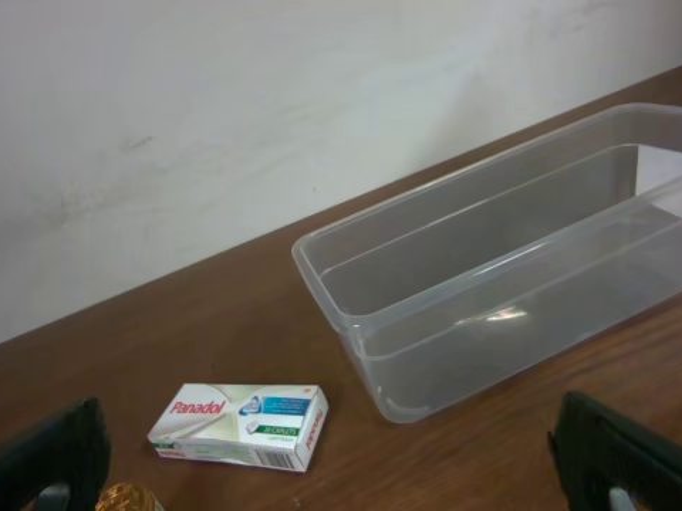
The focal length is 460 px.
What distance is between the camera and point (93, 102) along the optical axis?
520mm

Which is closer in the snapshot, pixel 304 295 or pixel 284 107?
pixel 304 295

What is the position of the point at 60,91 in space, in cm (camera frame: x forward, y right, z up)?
(50.5, -31.2, 18.2)

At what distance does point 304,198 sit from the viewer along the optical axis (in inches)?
25.22

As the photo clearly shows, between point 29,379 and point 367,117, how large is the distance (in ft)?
1.677

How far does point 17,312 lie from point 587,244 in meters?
0.651

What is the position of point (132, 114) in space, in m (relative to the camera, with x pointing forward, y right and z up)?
(0.537, -0.245, 0.166)

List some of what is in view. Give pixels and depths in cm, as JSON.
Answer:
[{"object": "container", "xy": [547, 270], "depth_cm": 27.3}]

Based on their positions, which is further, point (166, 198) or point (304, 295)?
point (166, 198)

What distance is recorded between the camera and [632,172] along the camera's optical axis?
0.399m

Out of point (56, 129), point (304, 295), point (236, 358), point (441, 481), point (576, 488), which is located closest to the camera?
point (576, 488)

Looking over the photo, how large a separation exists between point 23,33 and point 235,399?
44.9 centimetres

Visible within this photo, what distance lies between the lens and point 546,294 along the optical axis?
0.928ft

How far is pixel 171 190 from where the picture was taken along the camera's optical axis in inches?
23.01

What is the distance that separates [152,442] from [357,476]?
152 millimetres

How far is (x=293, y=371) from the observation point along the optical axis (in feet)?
1.245

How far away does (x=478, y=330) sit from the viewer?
27.9 cm

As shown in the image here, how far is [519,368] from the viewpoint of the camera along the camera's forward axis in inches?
12.09
